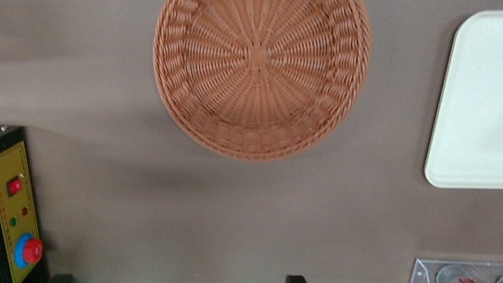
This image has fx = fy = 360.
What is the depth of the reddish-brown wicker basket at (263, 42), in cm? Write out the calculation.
True size ≈ 28.7 cm
Edges: (154, 49), (369, 49)
Apparent size = 369 - 154 = 215 px
Distance = focal length × true size / apparent size = 360 × 28.7 / 215 = 48.1 cm
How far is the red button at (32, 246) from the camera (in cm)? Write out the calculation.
True size ≈ 4.1 cm
Edges: (32, 238), (32, 263)
Apparent size = 263 - 238 = 25 px
Distance = focal length × true size / apparent size = 360 × 4.1 / 25 = 59.0 cm
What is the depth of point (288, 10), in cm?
50.3
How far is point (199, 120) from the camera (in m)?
0.55
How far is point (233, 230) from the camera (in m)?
0.65
